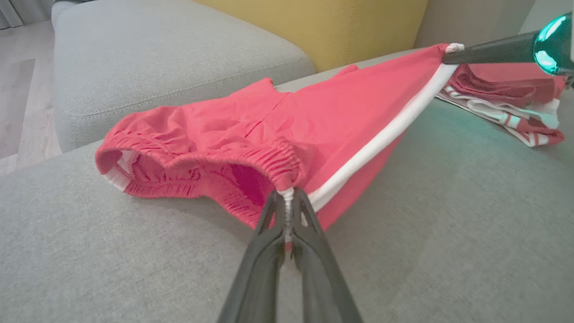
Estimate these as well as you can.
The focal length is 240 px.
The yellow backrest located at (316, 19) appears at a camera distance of 62 centimeters.
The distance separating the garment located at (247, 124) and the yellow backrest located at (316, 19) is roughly 49 centimeters.
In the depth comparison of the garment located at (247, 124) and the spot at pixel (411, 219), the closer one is the spot at pixel (411, 219).
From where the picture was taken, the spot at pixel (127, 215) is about 19 centimeters away.
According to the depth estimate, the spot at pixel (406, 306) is 14 centimeters from the camera.
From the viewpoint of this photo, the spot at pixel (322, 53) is 65 centimeters away.
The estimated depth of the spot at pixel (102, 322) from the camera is 13 centimeters.
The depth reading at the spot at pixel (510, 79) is 29 centimeters.
